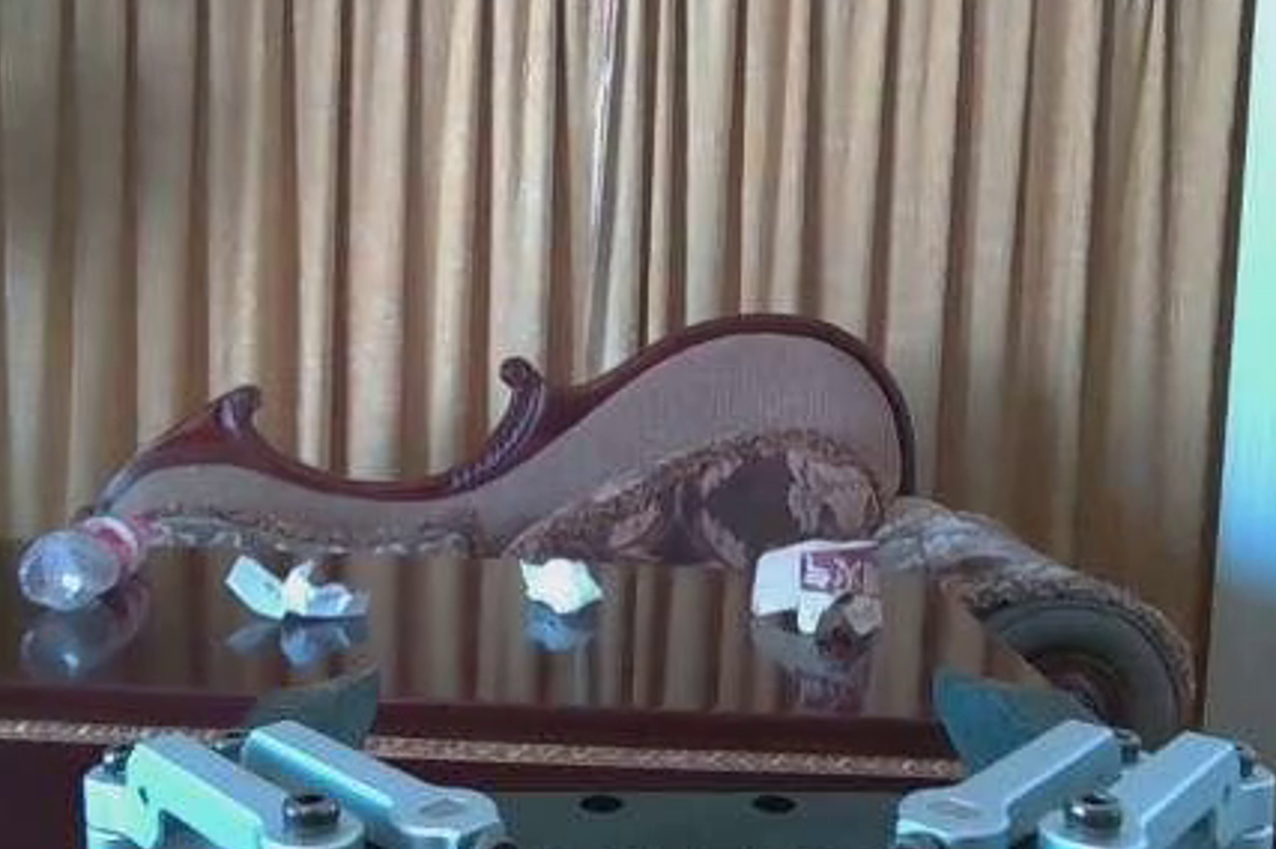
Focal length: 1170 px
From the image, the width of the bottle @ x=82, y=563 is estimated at 2.5 inches.
